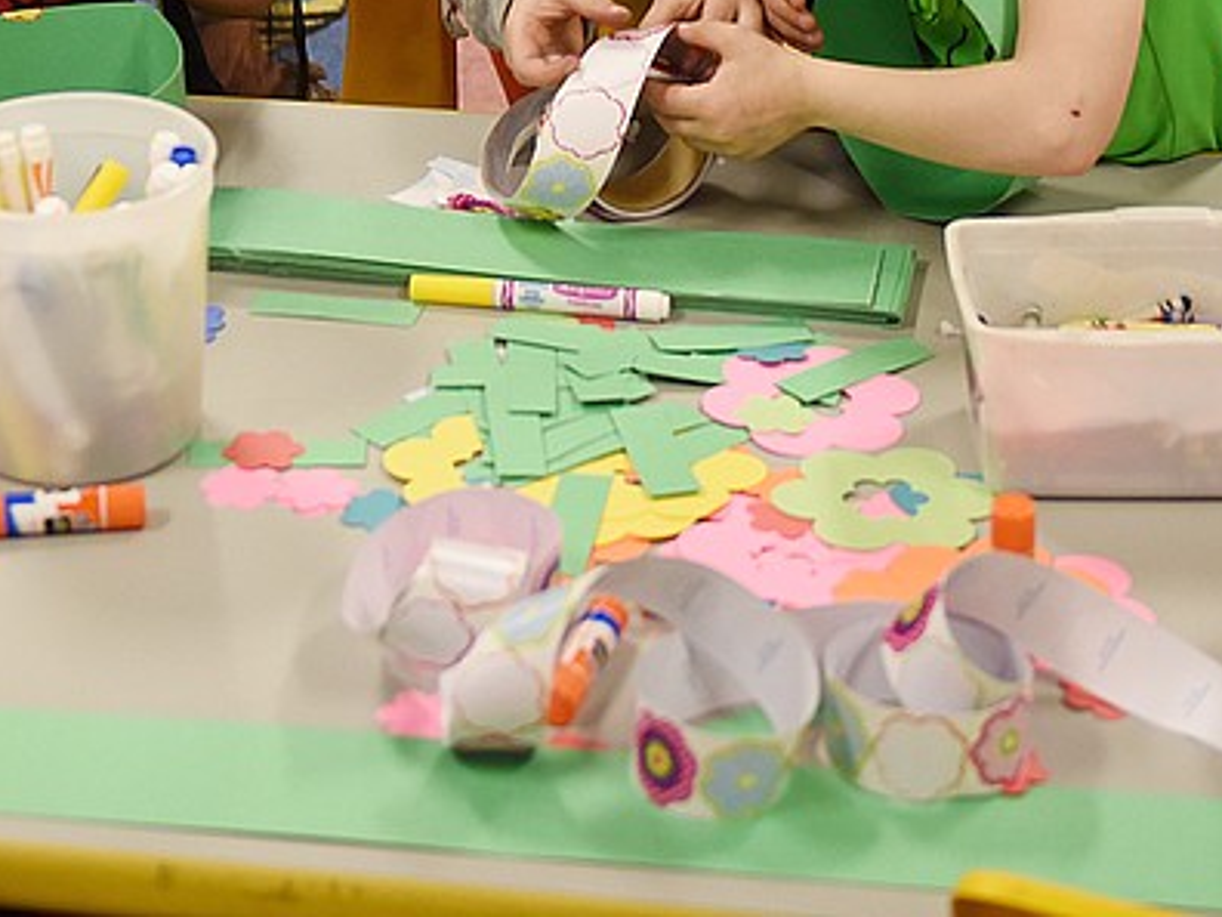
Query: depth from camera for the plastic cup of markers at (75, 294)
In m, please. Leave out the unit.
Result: 2.174
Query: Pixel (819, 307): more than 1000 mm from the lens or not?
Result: Yes.
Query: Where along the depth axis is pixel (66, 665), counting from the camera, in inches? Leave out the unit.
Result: 81.9
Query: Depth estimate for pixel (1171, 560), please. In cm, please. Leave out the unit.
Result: 212.6
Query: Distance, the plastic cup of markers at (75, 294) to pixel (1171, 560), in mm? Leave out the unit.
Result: 552
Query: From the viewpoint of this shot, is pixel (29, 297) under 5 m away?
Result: Yes.
